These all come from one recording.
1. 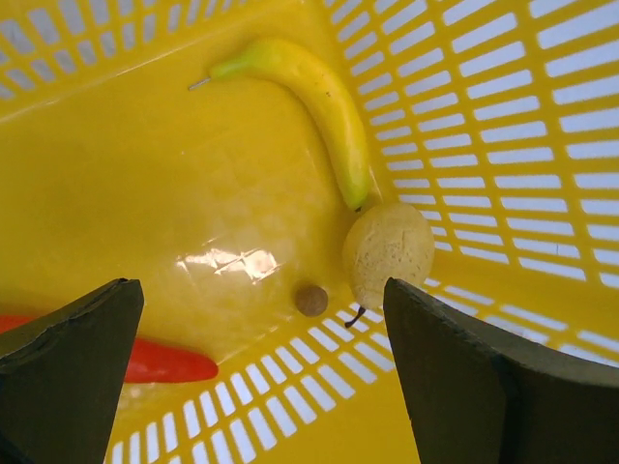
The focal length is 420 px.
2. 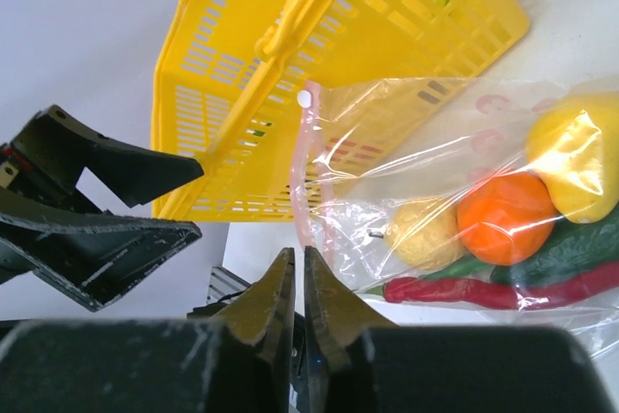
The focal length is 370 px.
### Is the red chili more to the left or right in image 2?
Right.

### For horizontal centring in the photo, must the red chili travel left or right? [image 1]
Right.

